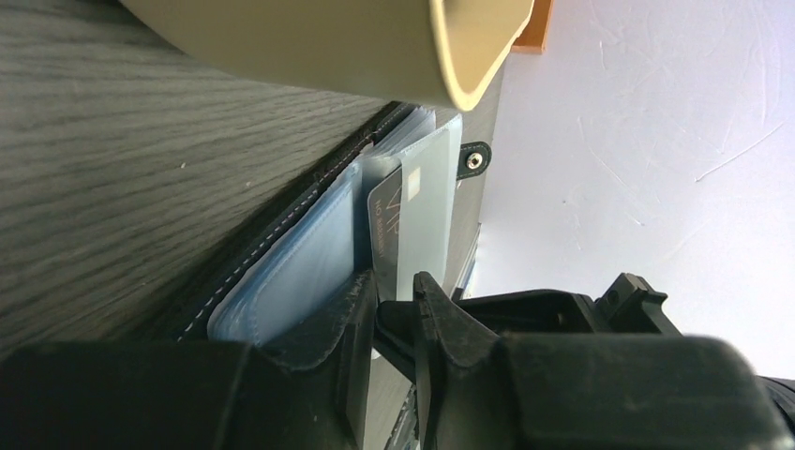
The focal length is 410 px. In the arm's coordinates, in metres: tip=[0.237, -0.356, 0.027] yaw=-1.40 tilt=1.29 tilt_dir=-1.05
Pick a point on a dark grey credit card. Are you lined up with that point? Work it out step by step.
Dark grey credit card: pixel (384, 196)
Where the gripper would land if lowered straight down: (390, 276)
Gap right in the image ≈ -0.004 m
Gap up in the image ≈ 0.035 m
Image right, in the arm's axes = (cos(yaw), sin(yaw)) = (cos(-1.40), sin(-1.40)) = (0.170, -0.985)
Image up, in the arm's axes = (-sin(yaw), cos(yaw)) = (0.985, 0.170)
Move = gap right × image right + gap up × image up = -0.004 × (0.170, -0.985) + 0.035 × (0.985, 0.170) = (0.034, 0.010) m
Target = tip + move = (0.237, -0.356) + (0.034, 0.010) = (0.271, -0.346) m
Length of the move = √(0.034² + 0.010²) = 0.035 m
Lined up (within 0.02 m)? 0.035 ≥ 0.02, so no
